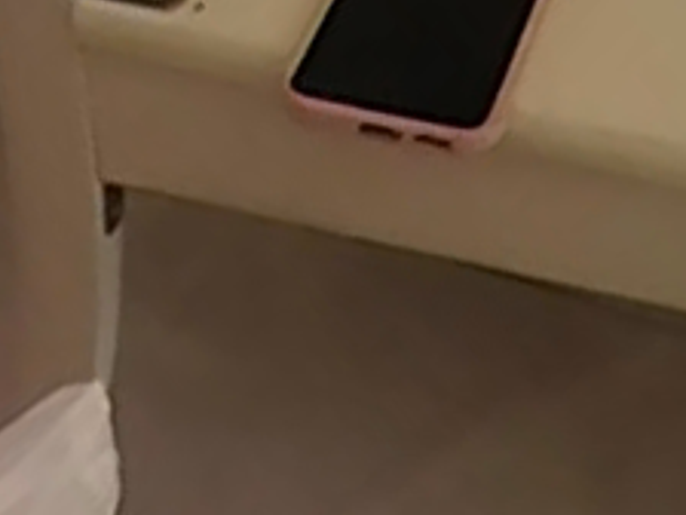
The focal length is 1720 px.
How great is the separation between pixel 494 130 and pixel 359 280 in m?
0.502

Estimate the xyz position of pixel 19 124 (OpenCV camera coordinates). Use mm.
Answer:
(-134, -56, 730)

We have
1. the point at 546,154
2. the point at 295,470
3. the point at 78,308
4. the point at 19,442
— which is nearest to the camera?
the point at 19,442

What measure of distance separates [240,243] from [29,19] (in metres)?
0.426

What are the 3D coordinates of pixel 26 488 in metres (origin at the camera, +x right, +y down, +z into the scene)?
(-0.081, 0.059, 0.450)

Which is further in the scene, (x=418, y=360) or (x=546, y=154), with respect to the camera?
(x=418, y=360)

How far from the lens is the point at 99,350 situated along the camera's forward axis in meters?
0.817

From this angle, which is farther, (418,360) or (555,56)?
(418,360)

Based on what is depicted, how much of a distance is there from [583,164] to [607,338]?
17.13 inches

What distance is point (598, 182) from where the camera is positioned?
628 mm

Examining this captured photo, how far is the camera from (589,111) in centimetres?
61.3

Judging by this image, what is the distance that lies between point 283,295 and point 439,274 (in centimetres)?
9.8

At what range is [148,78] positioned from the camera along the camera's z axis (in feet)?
2.178

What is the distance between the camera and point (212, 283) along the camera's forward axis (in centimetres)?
107.4

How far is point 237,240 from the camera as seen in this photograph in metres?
1.094

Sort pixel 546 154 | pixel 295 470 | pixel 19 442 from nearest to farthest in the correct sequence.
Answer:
pixel 19 442
pixel 546 154
pixel 295 470

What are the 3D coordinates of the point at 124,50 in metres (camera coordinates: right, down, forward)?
(-0.083, -0.078, 0.660)

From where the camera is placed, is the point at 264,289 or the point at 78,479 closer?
the point at 78,479

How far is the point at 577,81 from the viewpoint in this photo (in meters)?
0.618

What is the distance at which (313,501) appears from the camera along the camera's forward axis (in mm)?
990

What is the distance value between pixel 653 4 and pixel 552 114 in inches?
2.75

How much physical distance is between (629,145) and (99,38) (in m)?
0.206

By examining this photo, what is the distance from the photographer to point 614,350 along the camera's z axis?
104.0 cm
